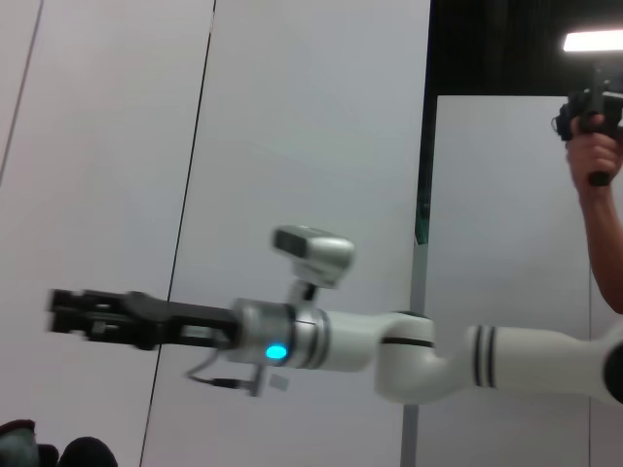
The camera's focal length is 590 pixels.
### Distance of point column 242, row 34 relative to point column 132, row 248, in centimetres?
47.8 centimetres.

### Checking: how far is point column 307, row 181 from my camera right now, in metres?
1.072 metres.

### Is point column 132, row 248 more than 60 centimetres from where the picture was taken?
Yep.

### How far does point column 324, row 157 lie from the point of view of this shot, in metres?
1.083 metres.

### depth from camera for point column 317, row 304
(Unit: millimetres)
1029 millimetres.

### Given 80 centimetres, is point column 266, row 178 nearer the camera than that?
Nope.

